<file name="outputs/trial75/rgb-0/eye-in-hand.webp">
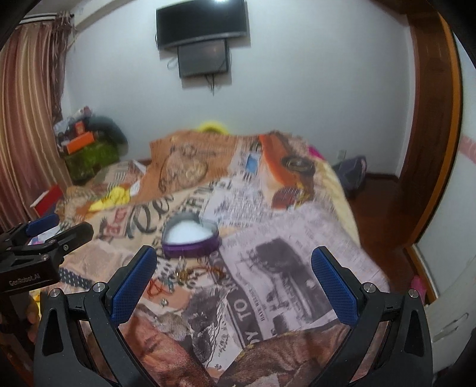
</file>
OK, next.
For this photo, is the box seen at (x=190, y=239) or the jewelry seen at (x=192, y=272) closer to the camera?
the jewelry

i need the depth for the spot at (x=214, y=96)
1.343 metres

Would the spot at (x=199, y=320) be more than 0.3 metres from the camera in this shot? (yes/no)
no

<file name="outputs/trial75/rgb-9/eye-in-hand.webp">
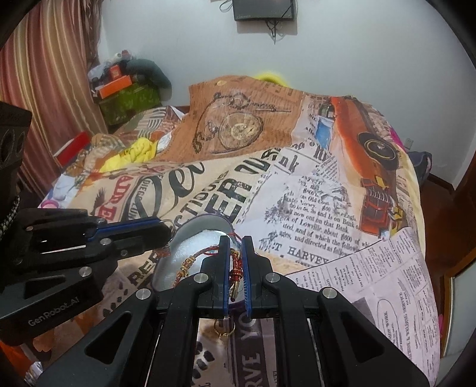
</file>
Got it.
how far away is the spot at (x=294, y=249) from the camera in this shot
0.186 metres

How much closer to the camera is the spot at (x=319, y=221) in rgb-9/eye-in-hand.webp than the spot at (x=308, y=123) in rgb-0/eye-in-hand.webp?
1.191 metres

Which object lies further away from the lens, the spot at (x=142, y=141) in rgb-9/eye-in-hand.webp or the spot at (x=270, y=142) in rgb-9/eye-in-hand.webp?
the spot at (x=142, y=141) in rgb-9/eye-in-hand.webp

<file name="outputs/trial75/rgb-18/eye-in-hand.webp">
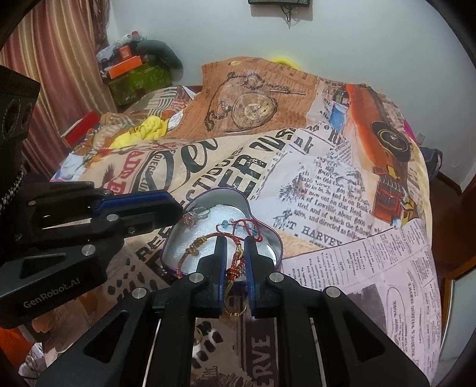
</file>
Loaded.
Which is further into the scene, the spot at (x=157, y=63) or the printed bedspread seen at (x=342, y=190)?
the spot at (x=157, y=63)

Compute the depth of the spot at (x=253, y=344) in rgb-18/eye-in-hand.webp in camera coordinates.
0.113 metres

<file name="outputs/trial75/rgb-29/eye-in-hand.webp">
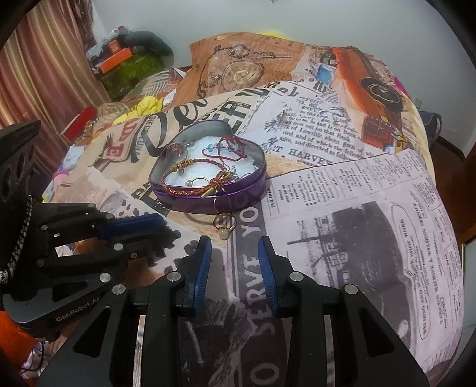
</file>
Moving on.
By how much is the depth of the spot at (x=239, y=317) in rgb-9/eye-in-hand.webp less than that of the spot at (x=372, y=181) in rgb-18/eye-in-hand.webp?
0.070 metres

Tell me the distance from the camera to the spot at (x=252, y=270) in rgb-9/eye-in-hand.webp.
0.086 metres

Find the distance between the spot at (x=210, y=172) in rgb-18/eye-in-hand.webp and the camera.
0.242 metres

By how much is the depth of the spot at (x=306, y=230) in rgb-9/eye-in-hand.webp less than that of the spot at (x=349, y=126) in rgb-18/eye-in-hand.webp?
0.197 metres

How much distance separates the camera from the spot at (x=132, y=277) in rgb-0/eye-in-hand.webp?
0.078 metres

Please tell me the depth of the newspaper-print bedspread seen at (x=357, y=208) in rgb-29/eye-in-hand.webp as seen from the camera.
0.134 metres

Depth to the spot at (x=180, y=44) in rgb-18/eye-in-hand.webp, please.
1.122 metres

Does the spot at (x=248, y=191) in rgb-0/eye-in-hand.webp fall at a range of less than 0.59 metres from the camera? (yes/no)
yes

